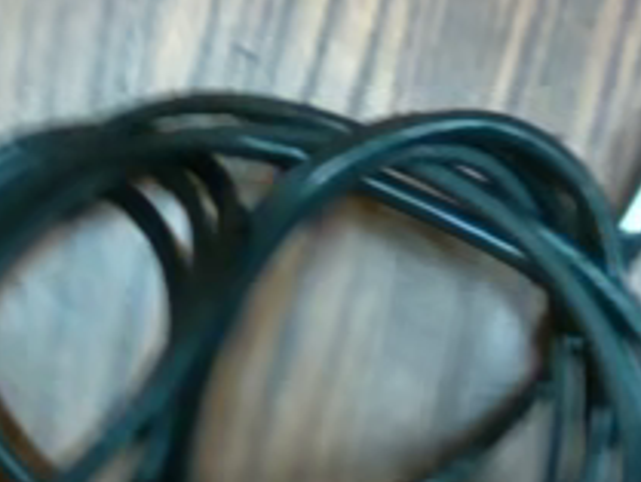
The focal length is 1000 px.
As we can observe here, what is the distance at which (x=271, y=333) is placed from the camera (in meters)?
0.201

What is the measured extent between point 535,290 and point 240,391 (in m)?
0.060

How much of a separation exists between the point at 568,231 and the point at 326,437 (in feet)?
0.200

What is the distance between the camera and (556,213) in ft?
0.575

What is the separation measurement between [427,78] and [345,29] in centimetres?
1.9

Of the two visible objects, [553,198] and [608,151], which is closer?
[553,198]

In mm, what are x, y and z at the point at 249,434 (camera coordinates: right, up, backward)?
(-14, -39, -199)

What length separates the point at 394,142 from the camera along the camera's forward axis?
0.534ft

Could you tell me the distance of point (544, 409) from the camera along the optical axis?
7.94 inches

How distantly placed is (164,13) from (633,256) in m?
0.103

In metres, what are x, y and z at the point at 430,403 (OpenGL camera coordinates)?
(0.021, -0.032, -0.201)

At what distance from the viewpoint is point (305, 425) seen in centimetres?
19.9

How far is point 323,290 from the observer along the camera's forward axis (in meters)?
0.202

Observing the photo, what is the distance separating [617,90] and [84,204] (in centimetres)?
10.5

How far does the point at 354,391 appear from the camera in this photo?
0.658 ft

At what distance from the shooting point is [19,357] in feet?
0.648

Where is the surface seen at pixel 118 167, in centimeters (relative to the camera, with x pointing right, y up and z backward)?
(-3.8, 1.4, -18.7)

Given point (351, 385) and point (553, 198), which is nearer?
point (553, 198)

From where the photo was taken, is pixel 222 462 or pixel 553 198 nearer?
pixel 553 198

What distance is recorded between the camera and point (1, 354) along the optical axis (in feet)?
0.648
